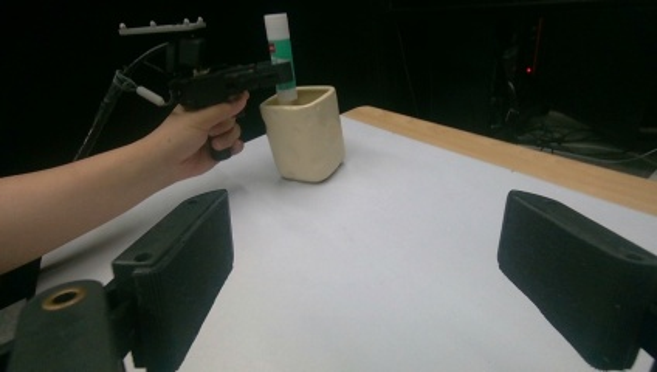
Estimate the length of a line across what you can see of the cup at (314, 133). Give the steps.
Real size ≈ 9.2 cm
Endpoints: (270, 144), (339, 127)
Size in the image = sqrt((339 - 270)^2 + (144 - 127)^2) = 71 px
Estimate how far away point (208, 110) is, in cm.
38.1
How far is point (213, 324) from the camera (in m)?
0.280
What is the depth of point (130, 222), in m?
0.436
